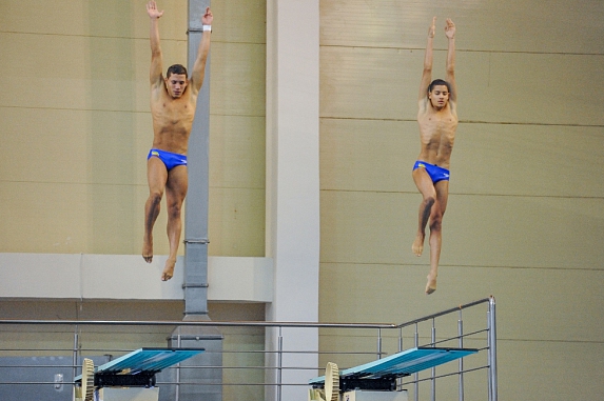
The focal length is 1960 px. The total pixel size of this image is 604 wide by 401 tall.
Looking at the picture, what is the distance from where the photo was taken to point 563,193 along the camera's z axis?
2152cm

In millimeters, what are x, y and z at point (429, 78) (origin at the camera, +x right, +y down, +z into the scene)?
(1162, -1114, 17841)

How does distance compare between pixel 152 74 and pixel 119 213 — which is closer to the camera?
pixel 152 74

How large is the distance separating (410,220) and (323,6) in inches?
101

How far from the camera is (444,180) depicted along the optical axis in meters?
18.0

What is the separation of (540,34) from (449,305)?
329 centimetres

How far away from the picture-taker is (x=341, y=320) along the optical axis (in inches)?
811

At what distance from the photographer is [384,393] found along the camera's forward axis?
14.3 meters

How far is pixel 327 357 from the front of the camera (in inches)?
805

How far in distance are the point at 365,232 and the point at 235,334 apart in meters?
1.79

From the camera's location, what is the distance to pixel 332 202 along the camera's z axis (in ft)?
68.8

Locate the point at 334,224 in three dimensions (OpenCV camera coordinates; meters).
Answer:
(0.35, 0.26, 20.95)

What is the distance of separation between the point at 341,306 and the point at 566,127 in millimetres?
3303

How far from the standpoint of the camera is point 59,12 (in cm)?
2095

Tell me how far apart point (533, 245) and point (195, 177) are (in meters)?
4.01

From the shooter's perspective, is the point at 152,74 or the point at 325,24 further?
the point at 325,24

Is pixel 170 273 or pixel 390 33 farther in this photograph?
pixel 390 33

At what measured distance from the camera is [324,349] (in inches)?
806

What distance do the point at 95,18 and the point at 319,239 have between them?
11.1 ft

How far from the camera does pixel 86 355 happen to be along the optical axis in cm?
2010

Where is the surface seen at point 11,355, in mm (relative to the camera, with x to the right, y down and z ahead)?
(-2962, 1577, 19946)
